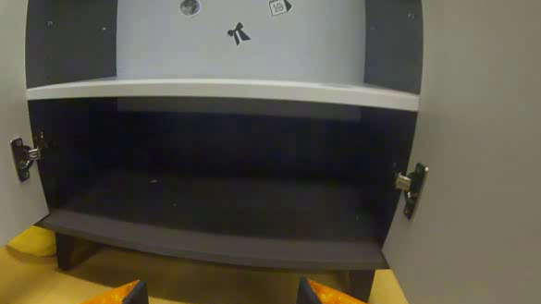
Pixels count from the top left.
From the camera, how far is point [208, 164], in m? 0.605 metres
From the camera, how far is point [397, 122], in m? 0.344 metres
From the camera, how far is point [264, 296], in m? 0.386 metres
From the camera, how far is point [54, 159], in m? 0.362 metres
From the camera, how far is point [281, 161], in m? 0.609 metres
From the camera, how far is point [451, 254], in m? 0.198 metres
